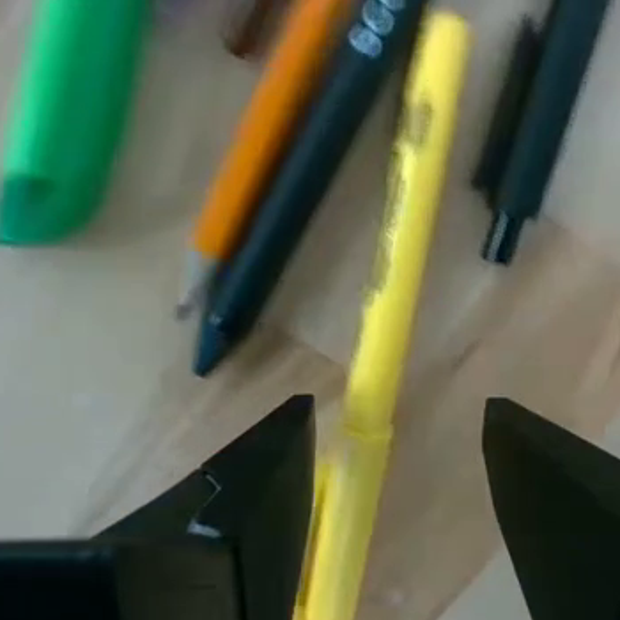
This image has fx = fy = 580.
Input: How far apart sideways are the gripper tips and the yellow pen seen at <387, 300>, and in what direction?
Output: left: 0.3 cm
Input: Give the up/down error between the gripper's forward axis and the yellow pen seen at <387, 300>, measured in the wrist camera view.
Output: up: 2.3 cm
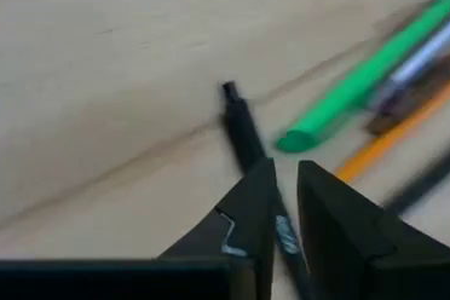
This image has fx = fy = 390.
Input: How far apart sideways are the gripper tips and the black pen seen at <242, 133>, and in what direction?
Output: left: 1.5 cm
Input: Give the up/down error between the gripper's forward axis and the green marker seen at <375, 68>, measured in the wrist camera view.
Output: up: 0.3 cm
